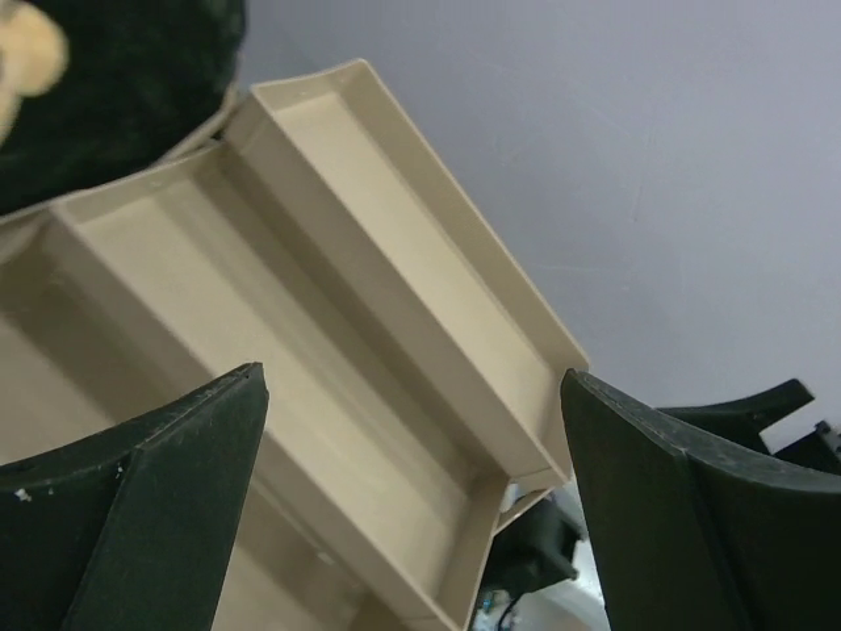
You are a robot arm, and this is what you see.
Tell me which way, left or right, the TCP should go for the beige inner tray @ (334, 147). Left for the beige inner tray @ (334, 147).
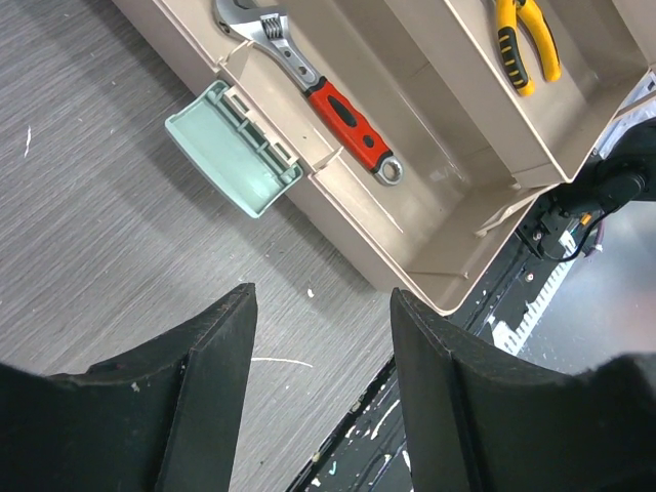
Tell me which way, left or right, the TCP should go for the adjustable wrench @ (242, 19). Left for the adjustable wrench @ (242, 19).
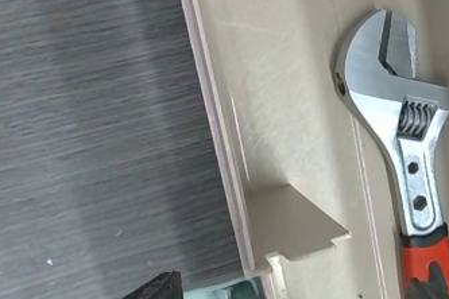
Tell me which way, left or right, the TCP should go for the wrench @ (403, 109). Right for the wrench @ (403, 109).
